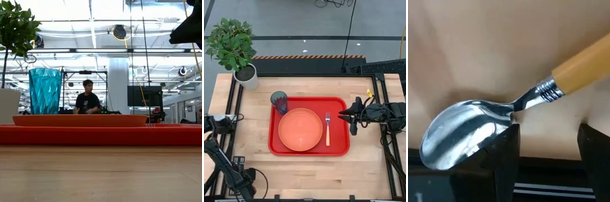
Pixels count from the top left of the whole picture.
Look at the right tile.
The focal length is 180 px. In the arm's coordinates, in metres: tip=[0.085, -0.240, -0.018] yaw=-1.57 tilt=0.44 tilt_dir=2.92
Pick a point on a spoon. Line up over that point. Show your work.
Spoon: pixel (520, 101)
Spot straight below the gripper: (549, 121)
Error right in the picture ≈ -0.018 m
Error up in the picture ≈ 0.018 m
Picture right, in the arm's axes = (cos(yaw), sin(yaw)) = (cos(-1.57), sin(-1.57)) = (0.001, -1.000)
Picture up, in the arm's axes = (-sin(yaw), cos(yaw)) = (1.000, 0.001)
Move = error right · picture right + error up · picture up = -0.018 · (0.001, -1.000) + 0.018 · (1.000, 0.001) = (0.018, 0.018) m
Goal = tip + move = (0.085, -0.240) + (0.018, 0.018) = (0.103, -0.222) m
Distance to move = √(0.018² + 0.018²) = 0.025 m
Lined up before moving (within 0.02 m)? 0.025 ≥ 0.02, so no
